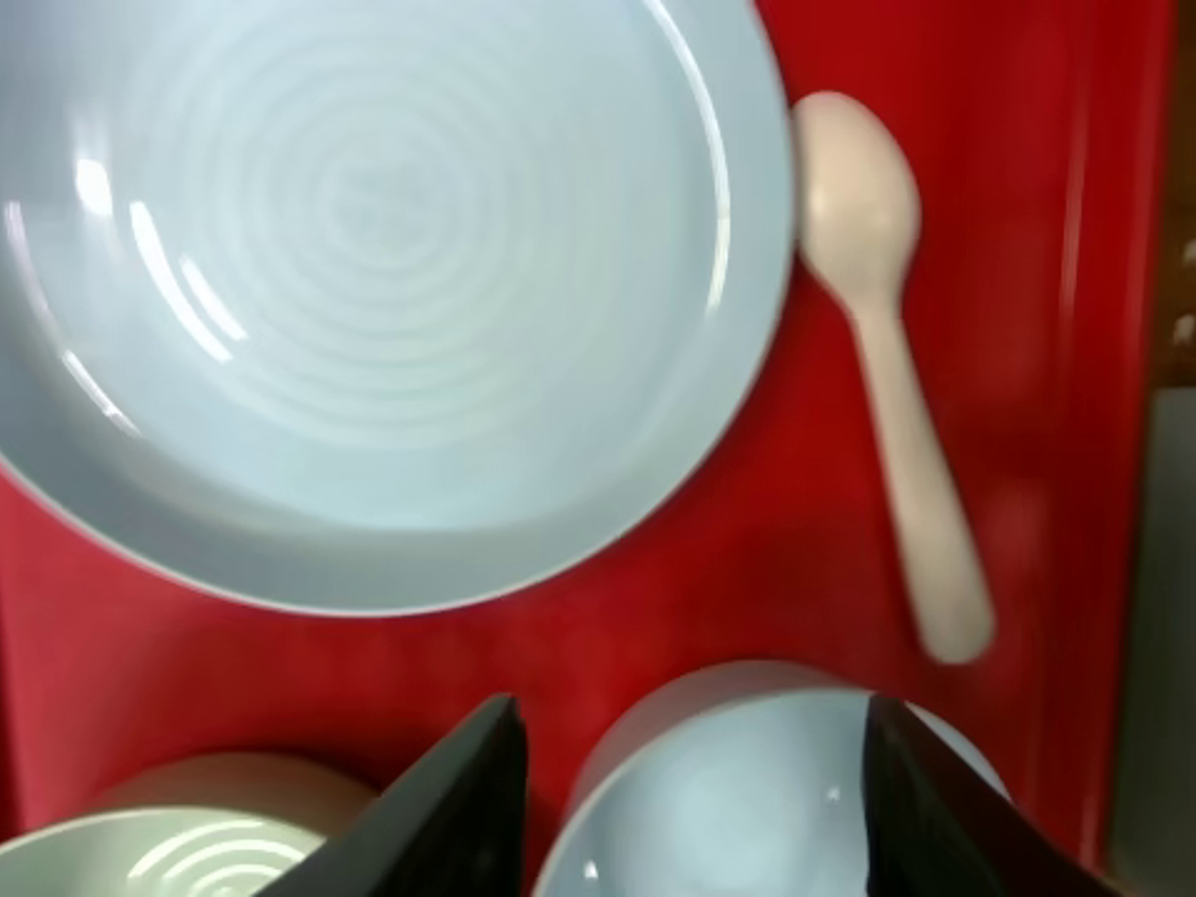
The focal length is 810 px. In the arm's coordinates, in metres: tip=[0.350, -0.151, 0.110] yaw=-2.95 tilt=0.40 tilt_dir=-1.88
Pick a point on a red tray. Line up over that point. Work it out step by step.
Red tray: at (88, 673)
Spot straight below the gripper: (615, 554)
Offset right in the image ≈ -0.122 m
Offset up in the image ≈ -0.030 m
Image right, in the arm's axes = (cos(yaw), sin(yaw)) = (cos(-2.95), sin(-2.95)) = (-0.982, -0.190)
Image up, in the arm's axes = (-sin(yaw), cos(yaw)) = (0.190, -0.982)
Move = offset right * image right + offset up * image up = -0.122 * (-0.982, -0.190) + (-0.030) * (0.190, -0.982) = (0.114, 0.053) m
New position = tip + move = (0.350, -0.151) + (0.114, 0.053) = (0.464, -0.098) m
Length of the move = sqrt(0.114^2 + 0.053^2) = 0.126 m
Lined up to begin with (within 0.02 m)? 0.126 >= 0.02, so no
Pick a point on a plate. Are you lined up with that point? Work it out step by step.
Plate: at (342, 285)
Spot straight below the gripper: (615, 554)
Offset right in the image ≈ -0.061 m
Offset up in the image ≈ 0.062 m
Image right, in the arm's axes = (cos(yaw), sin(yaw)) = (cos(-2.95), sin(-2.95)) = (-0.982, -0.190)
Image up, in the arm's axes = (-sin(yaw), cos(yaw)) = (0.190, -0.982)
Move = offset right * image right + offset up * image up = -0.061 * (-0.982, -0.190) + 0.062 * (0.190, -0.982) = (0.072, -0.049) m
New position = tip + move = (0.350, -0.151) + (0.072, -0.049) = (0.422, -0.200) m
Length of the move = sqrt(0.072^2 + (-0.049)^2) = 0.087 m
Lined up (within 0.02 m)? 0.087 >= 0.02, so no
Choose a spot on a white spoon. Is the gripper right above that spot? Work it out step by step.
White spoon: at (858, 185)
Spot straight below the gripper: (615, 554)
Offset right in the image ≈ 0.061 m
Offset up in the image ≈ 0.089 m
Image right, in the arm's axes = (cos(yaw), sin(yaw)) = (cos(-2.95), sin(-2.95)) = (-0.982, -0.190)
Image up, in the arm's axes = (-sin(yaw), cos(yaw)) = (0.190, -0.982)
Move = offset right * image right + offset up * image up = 0.061 * (-0.982, -0.190) + 0.089 * (0.190, -0.982) = (-0.043, -0.099) m
New position = tip + move = (0.350, -0.151) + (-0.043, -0.099) = (0.307, -0.250) m
Length of the move = sqrt((-0.043)^2 + (-0.099)^2) = 0.108 m
Lined up (within 0.02 m)? 0.108 >= 0.02, so no
